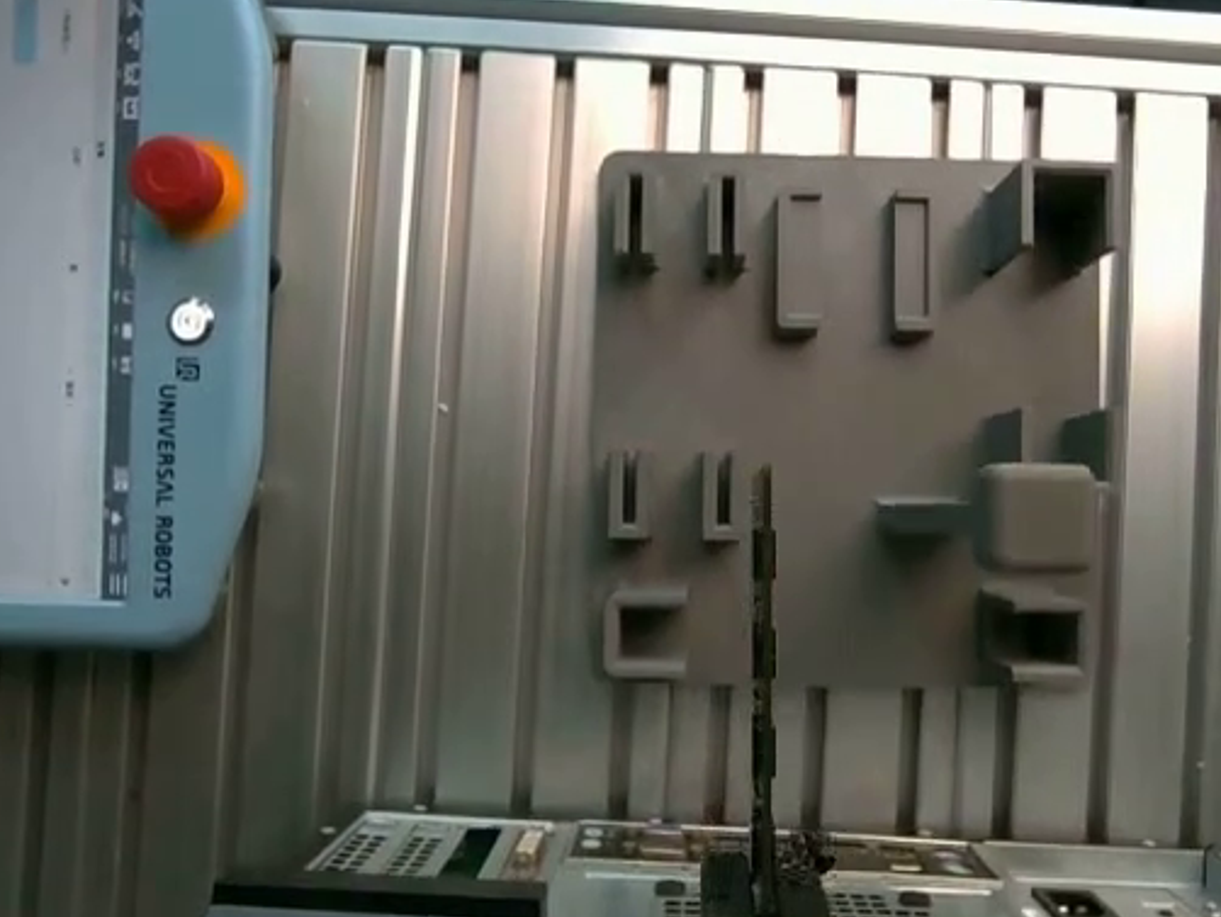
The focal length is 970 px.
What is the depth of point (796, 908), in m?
0.136
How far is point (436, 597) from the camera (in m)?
0.393
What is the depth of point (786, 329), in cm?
38.3
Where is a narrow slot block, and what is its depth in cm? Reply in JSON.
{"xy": [801, 239], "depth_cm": 38.4}
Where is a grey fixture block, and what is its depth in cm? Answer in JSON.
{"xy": [1037, 512], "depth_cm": 25.3}
